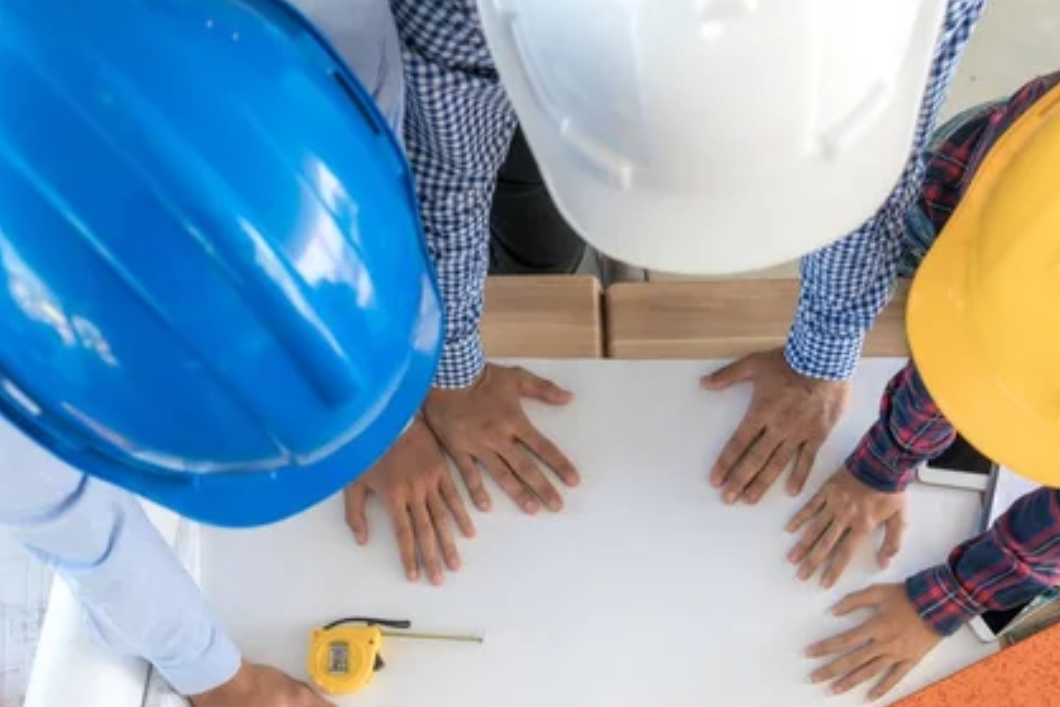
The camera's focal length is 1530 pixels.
I need the length of the yellow tape measure. 0.17 metres
How about the yellow tape measure, does it exceed 0.04 metres across? Reply YES or NO. YES
